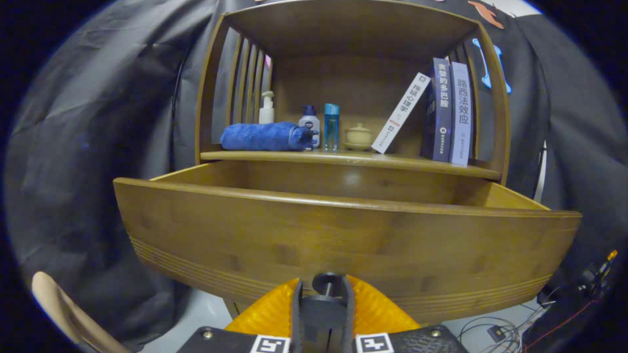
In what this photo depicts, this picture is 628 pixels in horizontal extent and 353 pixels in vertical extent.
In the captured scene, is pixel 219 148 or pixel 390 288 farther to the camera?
pixel 219 148

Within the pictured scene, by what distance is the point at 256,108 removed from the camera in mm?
568

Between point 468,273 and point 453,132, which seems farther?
point 453,132

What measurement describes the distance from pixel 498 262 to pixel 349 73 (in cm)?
66.0

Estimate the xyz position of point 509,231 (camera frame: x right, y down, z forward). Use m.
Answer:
(0.144, 0.041, 0.105)

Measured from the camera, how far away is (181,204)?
0.153 m

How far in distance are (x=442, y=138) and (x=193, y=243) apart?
444 mm

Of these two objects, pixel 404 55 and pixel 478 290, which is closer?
pixel 478 290

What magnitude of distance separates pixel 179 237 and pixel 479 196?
1.420ft

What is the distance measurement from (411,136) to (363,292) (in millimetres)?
585

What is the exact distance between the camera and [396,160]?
1.003 ft

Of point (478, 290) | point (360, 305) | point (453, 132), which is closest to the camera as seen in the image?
point (360, 305)

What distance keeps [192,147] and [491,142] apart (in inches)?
41.40

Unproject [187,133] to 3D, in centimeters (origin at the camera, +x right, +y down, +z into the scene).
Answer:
(-44.7, -18.6, 66.2)

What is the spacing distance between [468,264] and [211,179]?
1.265 feet

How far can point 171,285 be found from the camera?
2.088ft

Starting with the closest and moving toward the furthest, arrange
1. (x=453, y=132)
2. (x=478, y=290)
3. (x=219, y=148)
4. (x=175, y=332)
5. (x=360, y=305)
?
(x=360, y=305) < (x=478, y=290) < (x=453, y=132) < (x=219, y=148) < (x=175, y=332)

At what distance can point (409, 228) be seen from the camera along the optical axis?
0.121 meters

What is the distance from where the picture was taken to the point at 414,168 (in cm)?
29.9

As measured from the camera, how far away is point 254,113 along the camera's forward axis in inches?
22.13

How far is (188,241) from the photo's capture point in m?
0.159

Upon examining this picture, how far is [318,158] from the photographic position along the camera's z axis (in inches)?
12.70

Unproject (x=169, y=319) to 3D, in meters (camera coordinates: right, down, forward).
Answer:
(-0.634, 0.652, 0.547)
